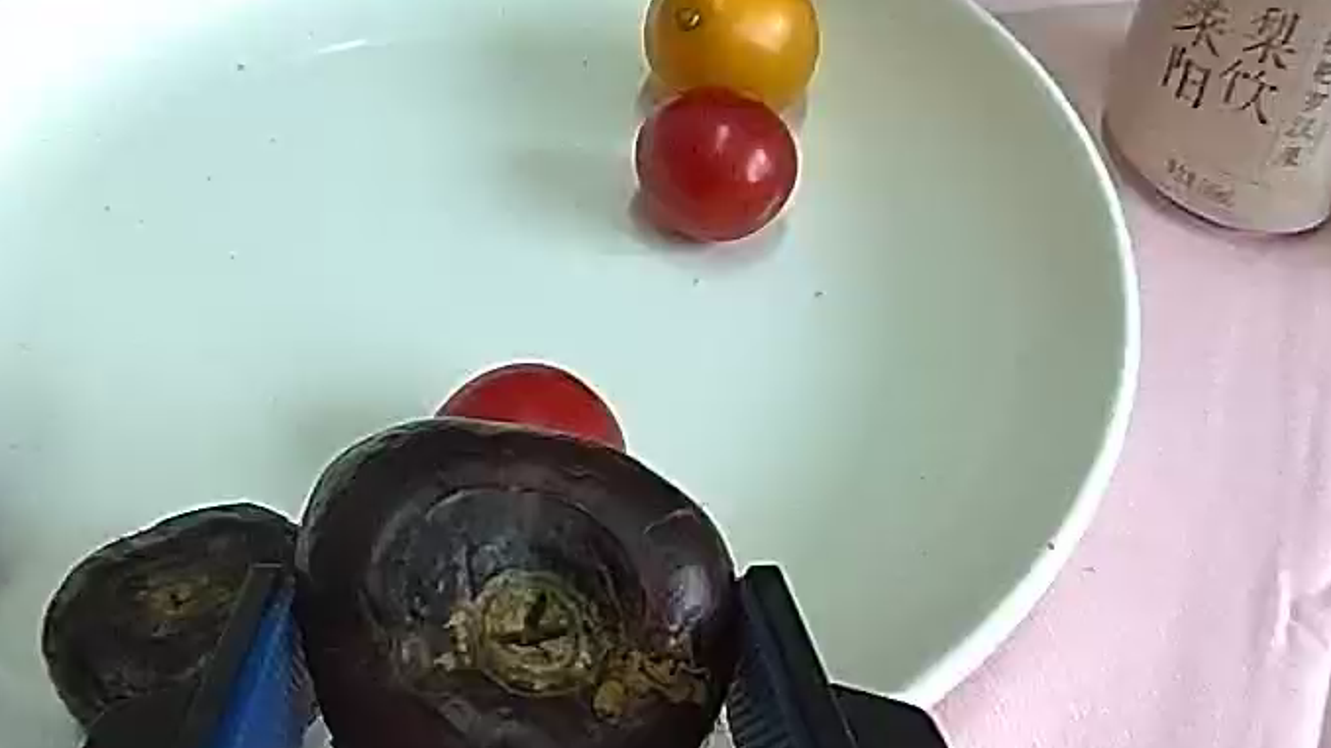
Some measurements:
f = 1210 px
depth check: the red tomato at x=713, y=156 vs the white plate, which is farther Farther: the white plate
Is the red tomato at x=713, y=156 more than 10 millimetres wide, edge to edge? Yep
Estimate depth: the orange tomato at x=735, y=22. I'd estimate 236 millimetres.
